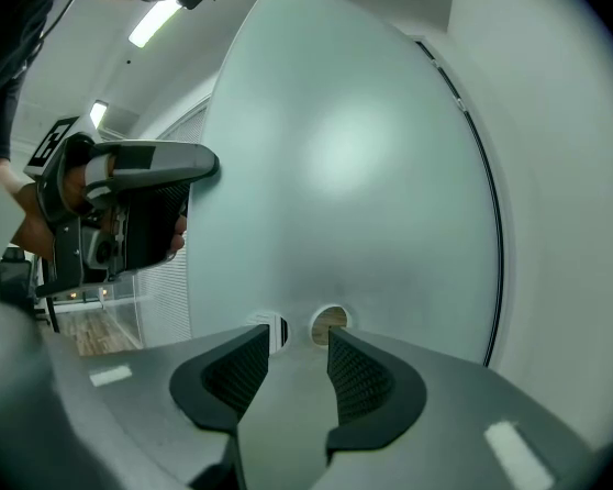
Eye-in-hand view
### depth from camera for pixel (x=262, y=138)
12.8 cm

### In this picture, how far from the camera is pixel (x=282, y=163)?
12.4 cm

### Taking 5 cm as the threshold, is pixel (x=312, y=191) beyond it from the camera? Yes or no?
yes

### How far off is pixel (x=314, y=287) from whoever took this picture?
11.4 cm

### Can you tell how far pixel (x=308, y=298) is from the camera?
11.3 cm

### Is pixel (x=282, y=188) more distant from the camera than 20 cm? Yes or no?
no

### Camera distance of pixel (x=272, y=202)?
12.3 cm

### Find the distance between pixel (x=282, y=163) and pixel (x=272, y=202).
3.4 cm

